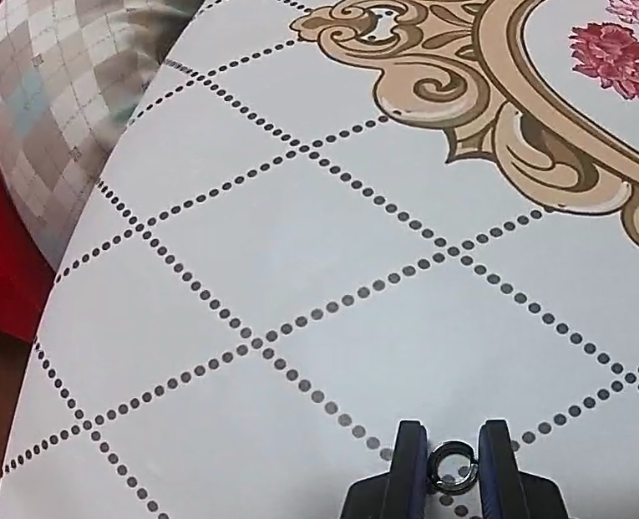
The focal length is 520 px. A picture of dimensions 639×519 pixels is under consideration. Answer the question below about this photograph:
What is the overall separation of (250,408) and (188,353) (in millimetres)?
26

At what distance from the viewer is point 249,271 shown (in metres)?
0.155

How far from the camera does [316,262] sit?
152 millimetres

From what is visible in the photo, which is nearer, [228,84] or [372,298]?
[372,298]

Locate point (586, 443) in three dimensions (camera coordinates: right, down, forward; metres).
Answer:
(0.068, 0.048, 0.113)

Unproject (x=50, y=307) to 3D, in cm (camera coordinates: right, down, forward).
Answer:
(-9.9, 1.4, 16.7)

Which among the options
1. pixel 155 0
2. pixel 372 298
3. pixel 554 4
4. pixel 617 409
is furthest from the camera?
pixel 155 0

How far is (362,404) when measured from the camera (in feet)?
0.429

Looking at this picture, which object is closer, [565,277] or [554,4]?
[565,277]

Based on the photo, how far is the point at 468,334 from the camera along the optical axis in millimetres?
133

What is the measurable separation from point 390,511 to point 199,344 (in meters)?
0.084

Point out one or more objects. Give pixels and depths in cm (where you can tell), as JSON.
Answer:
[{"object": "white patterned table", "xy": [295, 269], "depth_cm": 15.3}, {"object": "small dark ring", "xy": [451, 470]}]

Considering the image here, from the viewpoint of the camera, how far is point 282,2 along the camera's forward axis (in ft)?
0.712

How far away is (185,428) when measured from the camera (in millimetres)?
138

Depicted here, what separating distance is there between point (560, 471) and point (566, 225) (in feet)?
0.241

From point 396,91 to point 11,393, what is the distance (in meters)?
0.765

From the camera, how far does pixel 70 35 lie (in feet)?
0.742

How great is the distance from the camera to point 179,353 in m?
0.148
